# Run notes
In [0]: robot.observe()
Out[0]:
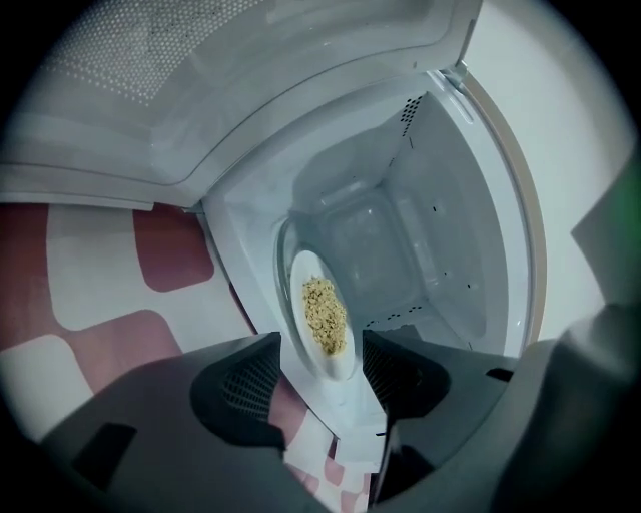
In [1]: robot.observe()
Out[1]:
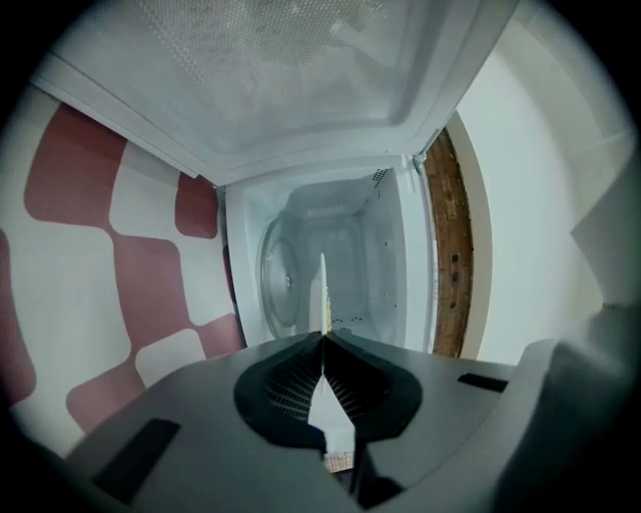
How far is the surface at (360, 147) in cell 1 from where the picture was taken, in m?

0.120 m from the camera.

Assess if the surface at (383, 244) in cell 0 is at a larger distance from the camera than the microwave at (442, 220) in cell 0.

Yes.

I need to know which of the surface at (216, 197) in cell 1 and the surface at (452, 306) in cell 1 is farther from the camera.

The more distant is the surface at (452, 306) in cell 1.

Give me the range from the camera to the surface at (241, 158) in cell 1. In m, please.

Roughly 0.121 m from the viewpoint.

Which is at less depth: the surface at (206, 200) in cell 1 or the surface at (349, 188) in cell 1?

The surface at (206, 200) in cell 1 is nearer.

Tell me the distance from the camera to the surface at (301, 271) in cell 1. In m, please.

It's roughly 0.381 m from the lens.

